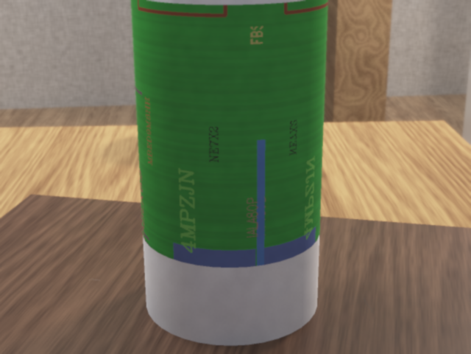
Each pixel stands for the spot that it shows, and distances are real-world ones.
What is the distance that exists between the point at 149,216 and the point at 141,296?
6.2 cm

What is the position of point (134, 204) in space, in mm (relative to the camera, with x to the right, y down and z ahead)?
(-69, 19, 520)

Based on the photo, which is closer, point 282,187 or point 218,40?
point 218,40

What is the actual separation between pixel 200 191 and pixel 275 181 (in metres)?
0.03

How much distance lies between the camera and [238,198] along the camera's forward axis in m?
0.33

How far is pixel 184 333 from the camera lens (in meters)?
0.36

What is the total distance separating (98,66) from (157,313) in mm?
3000

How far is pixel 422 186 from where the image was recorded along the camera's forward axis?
0.55 m

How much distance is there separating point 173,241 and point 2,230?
7.03 inches

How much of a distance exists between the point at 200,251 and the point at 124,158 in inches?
11.26

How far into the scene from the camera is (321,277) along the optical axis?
16.46 inches

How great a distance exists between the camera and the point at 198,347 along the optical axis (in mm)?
353

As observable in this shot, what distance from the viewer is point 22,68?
323.9 cm

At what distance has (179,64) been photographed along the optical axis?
31.5 cm

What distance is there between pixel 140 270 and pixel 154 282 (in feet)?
0.21

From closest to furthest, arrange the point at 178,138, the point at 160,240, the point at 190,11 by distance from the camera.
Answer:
1. the point at 190,11
2. the point at 178,138
3. the point at 160,240

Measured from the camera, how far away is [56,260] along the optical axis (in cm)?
44.0

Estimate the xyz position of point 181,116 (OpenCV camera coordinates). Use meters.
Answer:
(-0.023, -0.026, 0.323)

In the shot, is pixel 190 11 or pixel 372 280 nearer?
pixel 190 11

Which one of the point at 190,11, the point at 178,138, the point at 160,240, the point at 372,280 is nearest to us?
the point at 190,11

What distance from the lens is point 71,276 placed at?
0.42 m

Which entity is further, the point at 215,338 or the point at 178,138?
the point at 215,338

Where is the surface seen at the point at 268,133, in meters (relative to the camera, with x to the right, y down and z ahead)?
(0.014, -0.018, 0.323)
